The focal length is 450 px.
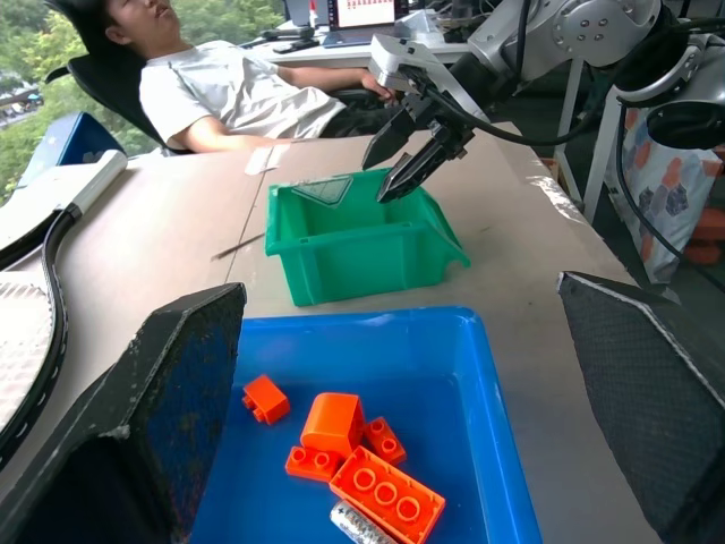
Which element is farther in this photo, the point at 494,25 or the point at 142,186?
the point at 142,186

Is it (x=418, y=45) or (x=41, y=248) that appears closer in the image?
(x=418, y=45)

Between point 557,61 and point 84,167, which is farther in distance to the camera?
point 84,167

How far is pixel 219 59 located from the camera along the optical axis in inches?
42.78

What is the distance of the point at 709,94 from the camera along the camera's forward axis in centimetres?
31.3

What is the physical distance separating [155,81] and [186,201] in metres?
0.547

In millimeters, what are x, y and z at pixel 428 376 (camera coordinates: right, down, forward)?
(46, 71, 313)

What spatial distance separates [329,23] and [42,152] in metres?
0.937

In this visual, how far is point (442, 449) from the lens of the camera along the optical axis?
272 mm

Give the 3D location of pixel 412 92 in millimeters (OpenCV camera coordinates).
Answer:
(38, -140, 341)

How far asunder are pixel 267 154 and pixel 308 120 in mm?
451

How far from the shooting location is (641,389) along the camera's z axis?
0.071m

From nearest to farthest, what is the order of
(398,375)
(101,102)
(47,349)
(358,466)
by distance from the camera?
(358,466) < (398,375) < (47,349) < (101,102)

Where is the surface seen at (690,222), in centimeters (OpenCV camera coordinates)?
(89.2, -14.2, 120.7)

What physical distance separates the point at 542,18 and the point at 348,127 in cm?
82.4

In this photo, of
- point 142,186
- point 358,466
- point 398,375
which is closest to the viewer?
point 358,466

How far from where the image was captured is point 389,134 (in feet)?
1.262

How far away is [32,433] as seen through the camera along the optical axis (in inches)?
12.61

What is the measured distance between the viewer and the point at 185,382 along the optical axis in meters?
0.068

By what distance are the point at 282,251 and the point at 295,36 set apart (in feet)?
4.261

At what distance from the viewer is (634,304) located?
0.243 ft

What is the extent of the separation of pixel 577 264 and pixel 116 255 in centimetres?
48.1

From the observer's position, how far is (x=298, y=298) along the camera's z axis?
38.9 cm
